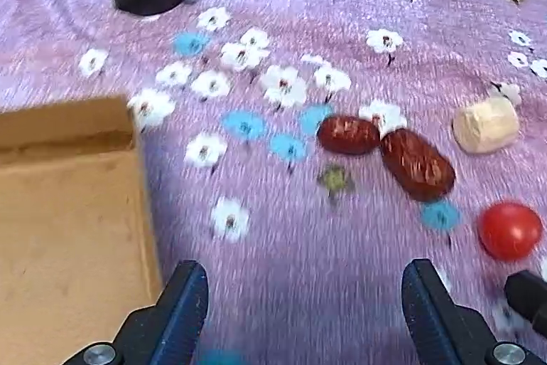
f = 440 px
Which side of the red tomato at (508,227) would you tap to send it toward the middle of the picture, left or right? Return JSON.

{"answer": "right"}

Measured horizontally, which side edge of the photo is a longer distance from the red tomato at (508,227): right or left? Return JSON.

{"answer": "left"}

